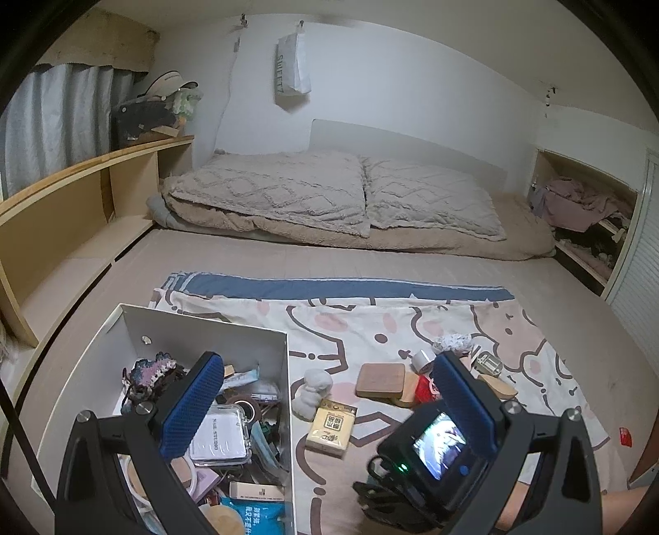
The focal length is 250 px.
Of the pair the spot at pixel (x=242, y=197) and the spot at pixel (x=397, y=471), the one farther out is the spot at pixel (x=242, y=197).
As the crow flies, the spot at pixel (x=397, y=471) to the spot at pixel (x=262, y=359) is 24.1 centimetres.
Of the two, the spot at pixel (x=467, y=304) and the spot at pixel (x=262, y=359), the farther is the spot at pixel (x=467, y=304).
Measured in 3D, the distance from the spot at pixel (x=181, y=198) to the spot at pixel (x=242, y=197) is 20.8 centimetres.
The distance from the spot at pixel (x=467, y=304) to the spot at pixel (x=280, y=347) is 46.0 centimetres.
